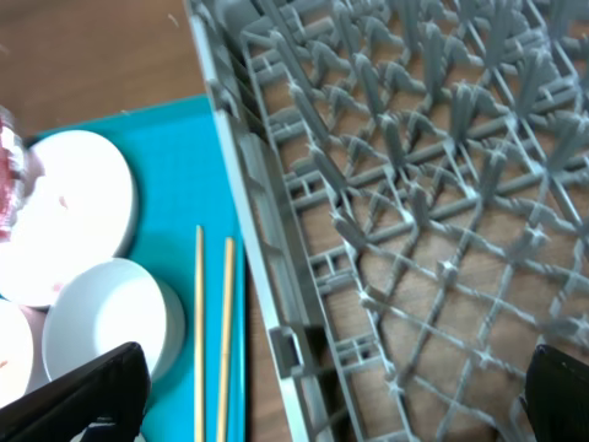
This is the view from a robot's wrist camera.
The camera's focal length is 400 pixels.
For alignment with the white bowl at [115, 307], is a rightward move of the end effector required? True or false?
=> False
How far ahead, along the approach direction, is the white bowl at [115, 307] from the gripper fingers? Tell me briefly.
=> Still 23.1 centimeters.
